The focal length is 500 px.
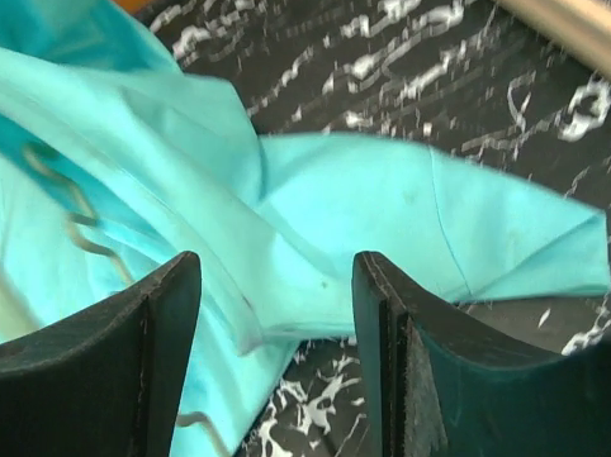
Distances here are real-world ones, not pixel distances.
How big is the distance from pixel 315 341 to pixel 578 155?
0.645 feet

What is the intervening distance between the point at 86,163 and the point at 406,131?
0.690ft

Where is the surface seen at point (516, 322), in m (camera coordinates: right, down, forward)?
(0.116, 0.051, 0.277)

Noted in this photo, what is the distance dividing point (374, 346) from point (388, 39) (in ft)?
1.039

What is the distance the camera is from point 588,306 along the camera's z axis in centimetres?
26.7

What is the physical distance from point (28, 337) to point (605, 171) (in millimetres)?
305

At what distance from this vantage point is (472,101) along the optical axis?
1.102 ft

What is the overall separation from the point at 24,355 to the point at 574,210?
0.915 feet

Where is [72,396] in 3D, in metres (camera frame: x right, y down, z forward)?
(-0.031, 0.022, 0.066)

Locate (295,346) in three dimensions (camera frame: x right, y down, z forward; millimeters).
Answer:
(-6, 73, 314)

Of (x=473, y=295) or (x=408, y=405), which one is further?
(x=473, y=295)

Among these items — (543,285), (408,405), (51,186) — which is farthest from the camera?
(543,285)

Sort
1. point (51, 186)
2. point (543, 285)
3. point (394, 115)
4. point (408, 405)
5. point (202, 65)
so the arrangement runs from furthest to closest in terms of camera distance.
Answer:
point (202, 65)
point (394, 115)
point (543, 285)
point (51, 186)
point (408, 405)

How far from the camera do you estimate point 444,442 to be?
0.232ft

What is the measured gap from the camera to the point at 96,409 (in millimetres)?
74

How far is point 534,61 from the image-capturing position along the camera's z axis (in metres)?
0.330

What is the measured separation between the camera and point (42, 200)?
44.7 cm

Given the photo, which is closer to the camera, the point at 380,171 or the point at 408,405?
the point at 408,405

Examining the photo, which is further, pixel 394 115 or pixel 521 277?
pixel 394 115

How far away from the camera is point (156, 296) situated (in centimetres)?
10.6

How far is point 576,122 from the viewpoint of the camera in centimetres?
30.5

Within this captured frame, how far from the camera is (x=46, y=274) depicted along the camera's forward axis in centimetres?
41.2

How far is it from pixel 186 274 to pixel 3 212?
41.6cm
